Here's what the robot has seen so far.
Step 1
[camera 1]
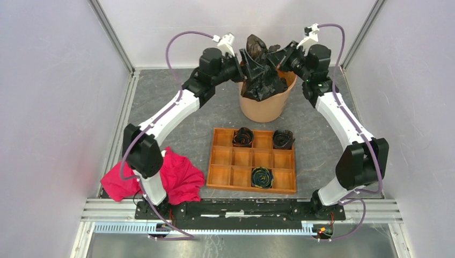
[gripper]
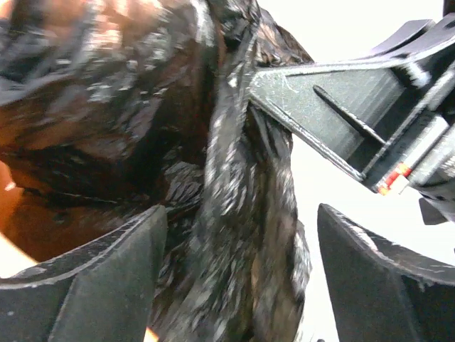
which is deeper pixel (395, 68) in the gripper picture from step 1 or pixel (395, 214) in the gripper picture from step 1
The more distant is pixel (395, 214) in the gripper picture from step 1.
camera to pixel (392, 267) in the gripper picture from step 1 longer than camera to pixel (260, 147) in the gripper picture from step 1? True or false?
false
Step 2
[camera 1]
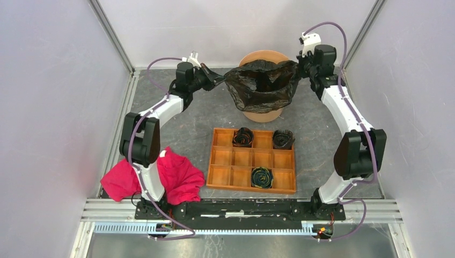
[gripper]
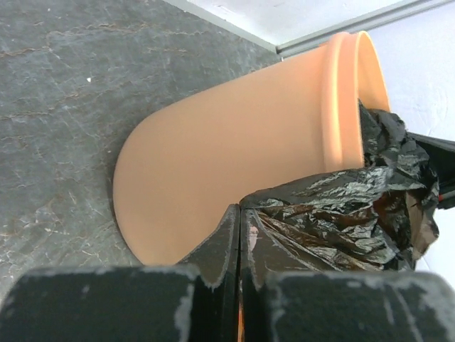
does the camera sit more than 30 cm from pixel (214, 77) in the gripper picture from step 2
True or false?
true
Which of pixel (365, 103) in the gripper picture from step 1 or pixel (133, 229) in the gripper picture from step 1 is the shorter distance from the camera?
Pixel (133, 229) in the gripper picture from step 1 is closer to the camera.
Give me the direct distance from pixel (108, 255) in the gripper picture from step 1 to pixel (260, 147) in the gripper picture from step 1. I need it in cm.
Straight line: 10 cm.
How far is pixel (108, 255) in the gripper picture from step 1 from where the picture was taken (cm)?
9 cm from the camera.
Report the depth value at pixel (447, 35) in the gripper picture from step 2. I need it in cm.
Roughly 60 cm from the viewpoint.
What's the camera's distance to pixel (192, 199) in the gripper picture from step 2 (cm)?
Looks like 25 cm.
